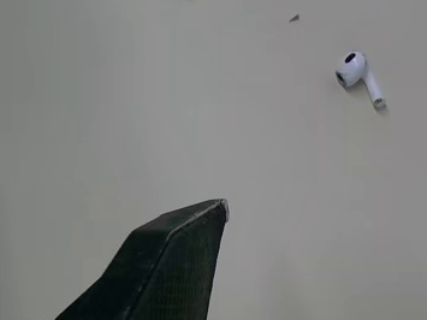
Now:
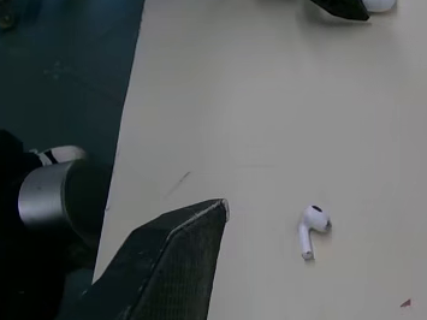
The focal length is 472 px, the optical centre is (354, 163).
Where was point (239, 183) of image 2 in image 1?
out of view
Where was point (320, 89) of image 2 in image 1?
out of view
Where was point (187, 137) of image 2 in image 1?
out of view
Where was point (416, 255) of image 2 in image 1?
out of view
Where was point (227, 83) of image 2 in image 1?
out of view
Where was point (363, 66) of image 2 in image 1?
out of view
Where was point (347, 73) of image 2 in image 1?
out of view
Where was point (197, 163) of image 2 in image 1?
out of view
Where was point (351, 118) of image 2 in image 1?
out of view
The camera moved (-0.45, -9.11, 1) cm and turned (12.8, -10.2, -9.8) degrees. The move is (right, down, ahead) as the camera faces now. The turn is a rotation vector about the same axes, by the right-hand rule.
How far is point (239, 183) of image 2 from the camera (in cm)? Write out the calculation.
Match in image 1: out of view, so can't triangulate
Estimated depth ≈ 28.5 cm
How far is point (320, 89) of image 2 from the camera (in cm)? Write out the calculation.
Match in image 1: out of view, so can't triangulate
Estimated depth ≈ 33.4 cm
